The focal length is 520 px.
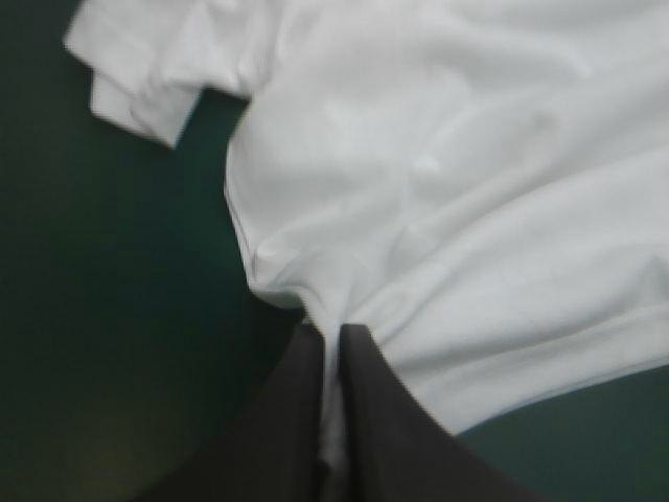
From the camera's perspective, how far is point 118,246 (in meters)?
0.249

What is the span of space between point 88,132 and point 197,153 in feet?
0.180

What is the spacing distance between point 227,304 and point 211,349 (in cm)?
2.1

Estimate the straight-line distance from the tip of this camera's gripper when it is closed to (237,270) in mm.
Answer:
135

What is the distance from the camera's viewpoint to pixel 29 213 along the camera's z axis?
0.251 meters

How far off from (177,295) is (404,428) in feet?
0.615

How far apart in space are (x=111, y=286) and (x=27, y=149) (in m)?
0.082

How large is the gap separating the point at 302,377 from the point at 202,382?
0.529 ft

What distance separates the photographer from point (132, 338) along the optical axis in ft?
0.787

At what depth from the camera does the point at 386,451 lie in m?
0.069

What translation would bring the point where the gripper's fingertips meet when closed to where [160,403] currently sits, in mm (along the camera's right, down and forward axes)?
(-78, 49, 115)

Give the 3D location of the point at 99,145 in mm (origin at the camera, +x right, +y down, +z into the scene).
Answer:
(-114, -39, 258)

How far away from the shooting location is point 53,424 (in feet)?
0.762

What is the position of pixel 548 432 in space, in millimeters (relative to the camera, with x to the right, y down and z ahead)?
(96, 92, 231)

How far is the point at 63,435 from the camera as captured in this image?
23.1cm

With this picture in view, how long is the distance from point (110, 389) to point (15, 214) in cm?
9.6

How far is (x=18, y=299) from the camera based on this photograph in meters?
0.243

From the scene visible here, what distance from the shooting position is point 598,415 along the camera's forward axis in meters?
0.232

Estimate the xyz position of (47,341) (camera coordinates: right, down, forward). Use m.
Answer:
(-0.129, 0.053, 0.239)

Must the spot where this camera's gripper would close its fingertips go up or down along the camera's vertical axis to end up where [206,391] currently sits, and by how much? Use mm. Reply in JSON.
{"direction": "down", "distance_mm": 44}

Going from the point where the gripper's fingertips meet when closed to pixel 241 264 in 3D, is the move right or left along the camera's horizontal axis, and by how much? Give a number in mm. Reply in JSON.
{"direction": "left", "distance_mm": 44}

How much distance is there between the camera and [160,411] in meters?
0.234
